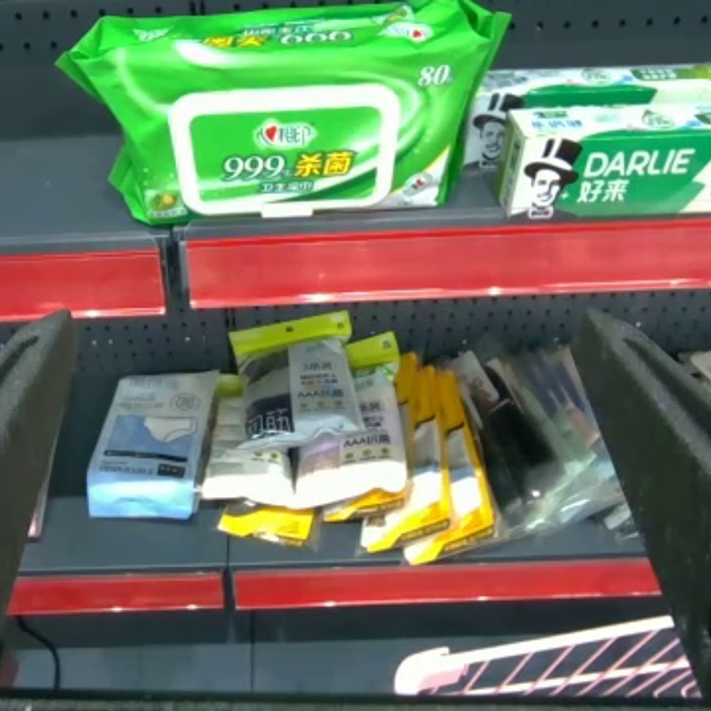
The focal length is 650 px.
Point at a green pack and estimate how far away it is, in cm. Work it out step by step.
Pixel: (601, 160)
Opposite edges: (701, 106), (705, 211)
Size in the image = sqrt((705 - 701)^2 + (211 - 106)^2) = 105 px
Physical size ≈ 6.2 cm
Depth = focal length * physical size / size in the image = 650 * 6.2 / 105 = 38.4 cm
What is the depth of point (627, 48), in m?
0.576
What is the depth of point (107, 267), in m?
0.387
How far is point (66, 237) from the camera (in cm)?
38.8
